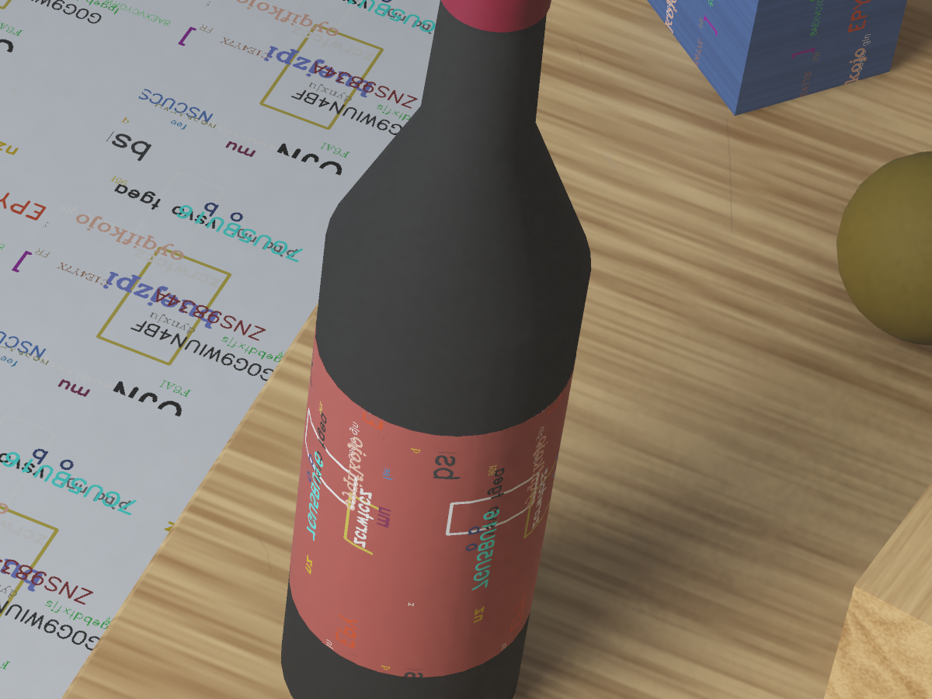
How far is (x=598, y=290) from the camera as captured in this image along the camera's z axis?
1.377 meters

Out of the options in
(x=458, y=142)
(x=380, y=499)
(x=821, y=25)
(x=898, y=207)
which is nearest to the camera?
(x=458, y=142)

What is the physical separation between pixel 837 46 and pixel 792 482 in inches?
7.77

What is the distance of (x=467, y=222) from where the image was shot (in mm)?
1079

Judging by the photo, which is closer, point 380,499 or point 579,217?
point 380,499

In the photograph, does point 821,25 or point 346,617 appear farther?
point 821,25

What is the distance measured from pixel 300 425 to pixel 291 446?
0.033ft

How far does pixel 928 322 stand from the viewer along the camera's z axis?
1.339 metres

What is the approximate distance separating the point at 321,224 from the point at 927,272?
98.0cm

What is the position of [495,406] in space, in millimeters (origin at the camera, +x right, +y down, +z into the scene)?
(8, 16, 1115)

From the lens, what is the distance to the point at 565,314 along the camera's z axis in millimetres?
1106

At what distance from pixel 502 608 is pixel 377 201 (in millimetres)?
159

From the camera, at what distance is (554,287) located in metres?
1.100

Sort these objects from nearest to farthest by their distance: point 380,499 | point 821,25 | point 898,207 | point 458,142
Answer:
point 458,142 → point 380,499 → point 898,207 → point 821,25

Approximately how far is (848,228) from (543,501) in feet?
0.733

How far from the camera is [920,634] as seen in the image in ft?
3.987

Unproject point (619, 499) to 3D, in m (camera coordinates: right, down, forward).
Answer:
(0.051, 0.050, 1.311)

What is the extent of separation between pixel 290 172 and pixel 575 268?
47.50 inches

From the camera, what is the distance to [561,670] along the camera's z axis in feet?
4.131

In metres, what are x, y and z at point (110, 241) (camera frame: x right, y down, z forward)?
(-0.203, -0.061, 2.251)

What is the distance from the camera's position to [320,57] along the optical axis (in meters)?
2.375

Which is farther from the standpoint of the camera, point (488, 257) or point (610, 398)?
point (610, 398)

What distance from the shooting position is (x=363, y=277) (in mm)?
1098
